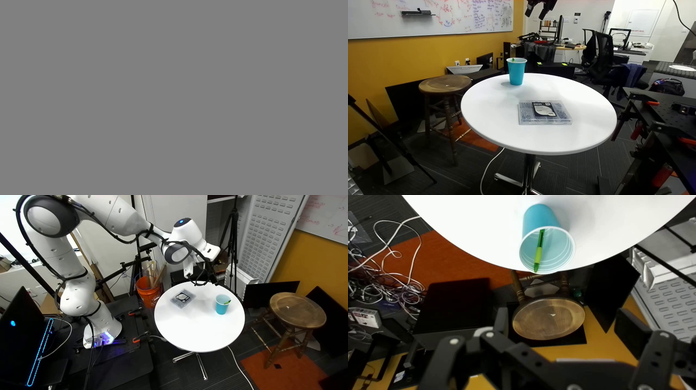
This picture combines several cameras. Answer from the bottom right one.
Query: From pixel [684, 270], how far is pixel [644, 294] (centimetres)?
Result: Just about 25.9 cm.
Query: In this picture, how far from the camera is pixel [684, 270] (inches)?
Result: About 45.2 in from the camera.
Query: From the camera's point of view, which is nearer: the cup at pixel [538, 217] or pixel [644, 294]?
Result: The cup at pixel [538, 217], I think.
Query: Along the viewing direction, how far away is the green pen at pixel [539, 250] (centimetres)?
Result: It's roughly 36.0 cm from the lens.
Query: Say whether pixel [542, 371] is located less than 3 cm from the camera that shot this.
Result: No.
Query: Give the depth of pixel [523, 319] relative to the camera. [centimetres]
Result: Close to 91.9 cm.
